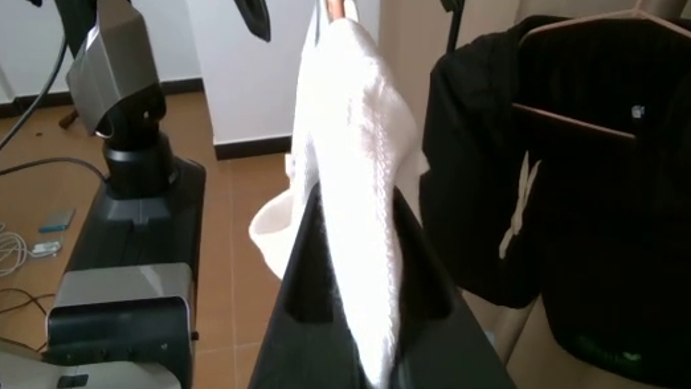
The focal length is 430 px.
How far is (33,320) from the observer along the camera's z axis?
1386 mm

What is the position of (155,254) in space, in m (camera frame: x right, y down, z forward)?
(-0.224, 0.071, 0.487)

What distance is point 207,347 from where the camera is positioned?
1.249m

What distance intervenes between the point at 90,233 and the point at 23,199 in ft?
5.884

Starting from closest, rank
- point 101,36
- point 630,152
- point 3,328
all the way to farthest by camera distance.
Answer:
1. point 101,36
2. point 630,152
3. point 3,328

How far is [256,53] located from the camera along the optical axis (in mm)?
1786

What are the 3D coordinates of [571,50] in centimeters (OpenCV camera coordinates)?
(27.2, -17.3, 52.8)

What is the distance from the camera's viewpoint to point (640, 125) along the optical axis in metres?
0.532

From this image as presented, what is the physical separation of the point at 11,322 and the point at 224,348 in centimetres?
80.4

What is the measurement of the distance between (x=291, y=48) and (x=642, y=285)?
1.537m

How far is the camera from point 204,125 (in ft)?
7.212

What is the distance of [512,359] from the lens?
3.957 feet

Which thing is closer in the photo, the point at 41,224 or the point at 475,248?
the point at 475,248

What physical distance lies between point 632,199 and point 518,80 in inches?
8.92

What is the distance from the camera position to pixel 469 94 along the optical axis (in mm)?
572

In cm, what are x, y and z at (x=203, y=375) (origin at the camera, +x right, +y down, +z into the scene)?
(-40.9, 52.0, 118.3)

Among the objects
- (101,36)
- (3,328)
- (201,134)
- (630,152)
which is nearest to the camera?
(101,36)

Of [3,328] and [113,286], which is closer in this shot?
[113,286]

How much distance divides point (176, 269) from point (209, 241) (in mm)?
1154

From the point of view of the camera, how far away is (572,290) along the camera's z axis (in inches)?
27.43

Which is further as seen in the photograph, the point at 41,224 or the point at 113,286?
the point at 41,224

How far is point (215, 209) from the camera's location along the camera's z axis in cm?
171.1

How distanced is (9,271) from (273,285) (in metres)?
1.059
